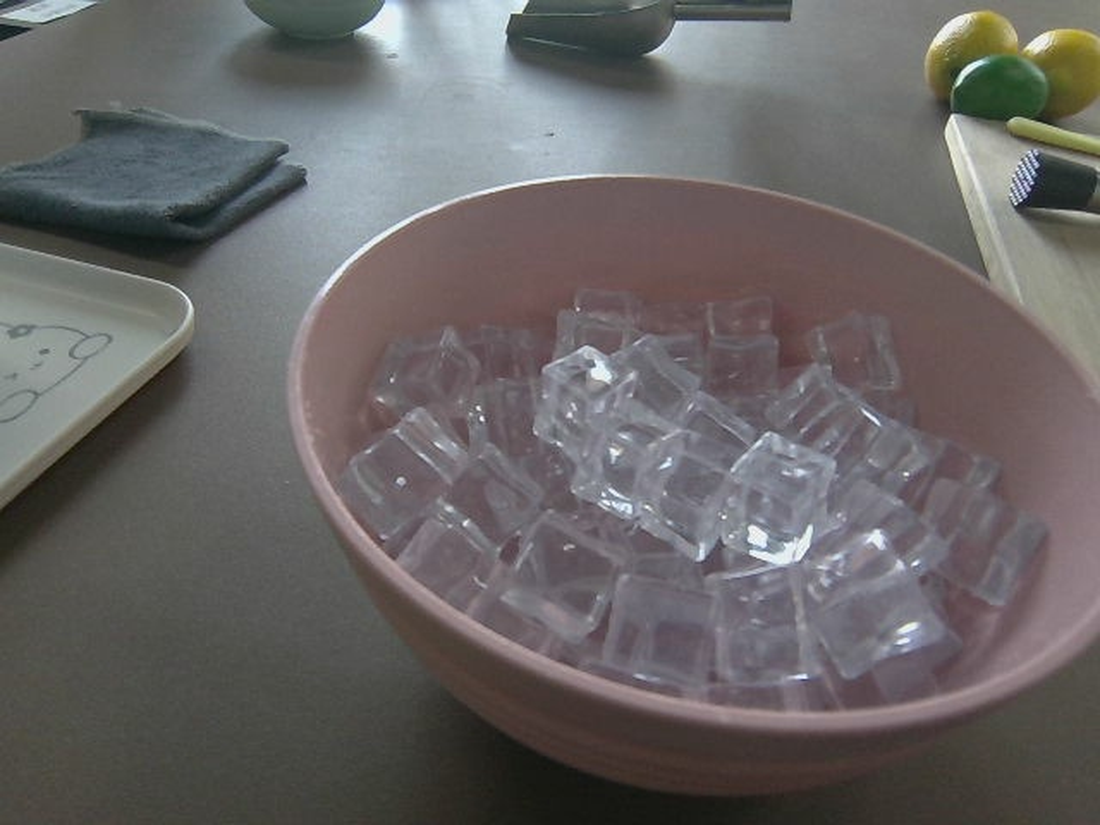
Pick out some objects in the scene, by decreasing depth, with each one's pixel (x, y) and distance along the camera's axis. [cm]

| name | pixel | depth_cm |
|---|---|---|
| yellow lemon | [968, 36] | 60.8 |
| yellow lemon | [1069, 59] | 58.9 |
| green lime | [1002, 86] | 57.1 |
| yellow stick | [1020, 126] | 55.0 |
| black muddler | [1040, 179] | 44.4 |
| gray cloth | [143, 172] | 44.0 |
| wooden cutting board | [1047, 262] | 41.7 |
| white tray | [78, 341] | 33.5 |
| clear ice cube | [858, 349] | 25.9 |
| pink bowl | [980, 373] | 23.7 |
| clear ice cube | [435, 370] | 22.7 |
| clear ice cube | [992, 543] | 20.0 |
| clear ice cube | [774, 509] | 19.9 |
| clear ice cube | [391, 483] | 19.5 |
| clear ice cube | [564, 578] | 18.7 |
| clear ice cube | [863, 604] | 18.2 |
| clear ice cube | [659, 629] | 17.9 |

